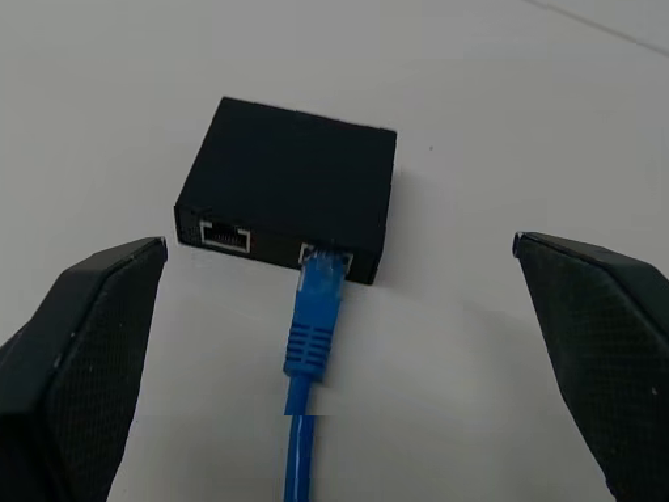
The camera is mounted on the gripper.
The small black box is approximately 5.6 centimetres in width.
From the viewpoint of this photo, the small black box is 14.7 centimetres away.
